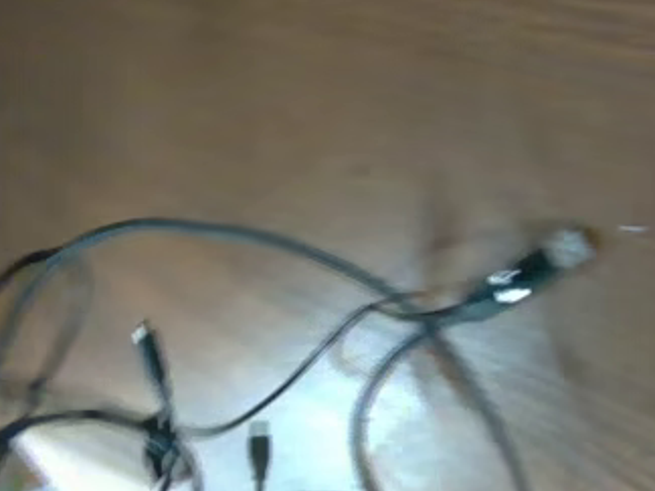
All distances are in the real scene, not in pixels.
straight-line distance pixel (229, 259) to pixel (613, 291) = 267 mm.
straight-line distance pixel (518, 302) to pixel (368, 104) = 126 mm.
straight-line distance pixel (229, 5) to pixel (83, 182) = 255 mm.
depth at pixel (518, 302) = 280 mm.
